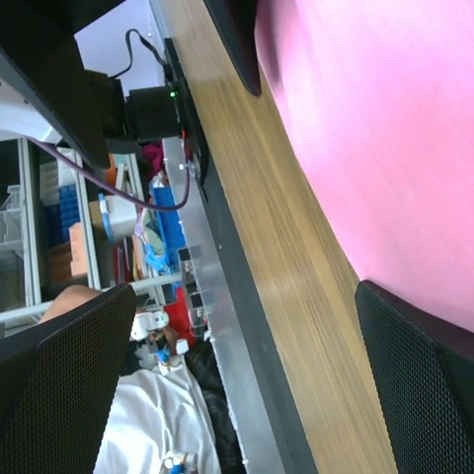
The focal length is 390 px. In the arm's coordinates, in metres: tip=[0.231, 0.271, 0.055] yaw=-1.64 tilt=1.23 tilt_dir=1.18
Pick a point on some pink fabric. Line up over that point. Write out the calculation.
Pink fabric: at (437, 101)
Where the gripper would land: (351, 263)
Gap right in the picture ≈ 0.036 m
Gap up in the picture ≈ 0.074 m
Picture right, in the arm's axes = (cos(yaw), sin(yaw)) = (cos(-1.64), sin(-1.64)) = (-0.069, -0.998)
Picture up, in the arm's axes = (-sin(yaw), cos(yaw)) = (0.998, -0.069)
Move = gap right × picture right + gap up × picture up = 0.036 × (-0.069, -0.998) + 0.074 × (0.998, -0.069) = (0.071, -0.041) m
Target = tip + move = (0.231, 0.271) + (0.071, -0.041) = (0.302, 0.230) m
Length of the move = √(0.071² + (-0.041)²) = 0.082 m
Lined up to begin with (within 0.02 m)? 0.082 ≥ 0.02, so no
